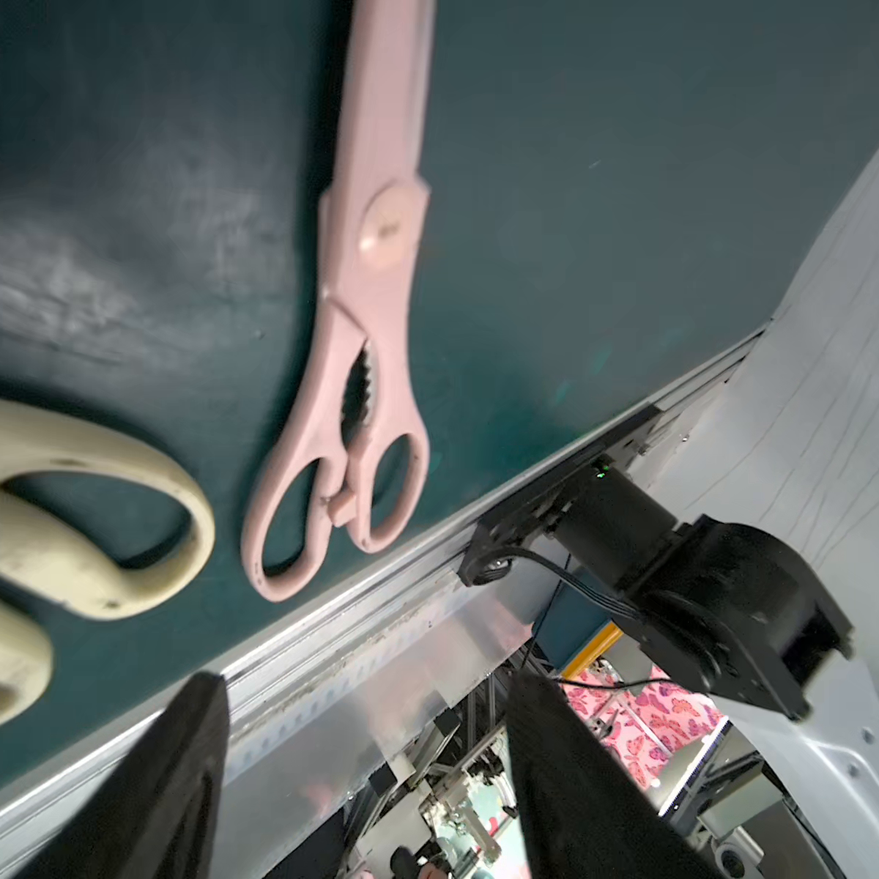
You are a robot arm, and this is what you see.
Aligning the claw with the scissors at (375, 199) in the gripper frame takes 0.001 m right and 0.082 m up.
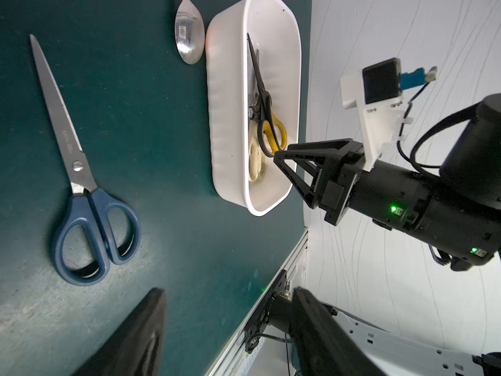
Aligning the claw with the spoon in the gripper frame takes 0.042 m left and 0.131 m up.
